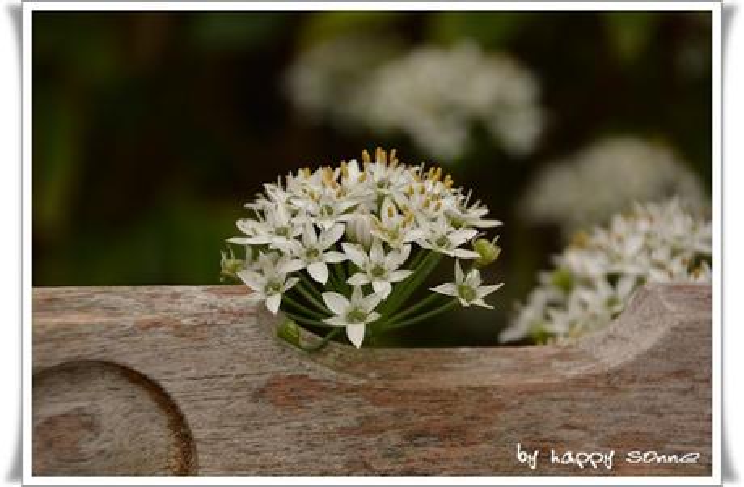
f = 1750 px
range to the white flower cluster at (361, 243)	31.9 cm
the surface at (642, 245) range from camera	38.1 cm
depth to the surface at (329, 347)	33.3 cm
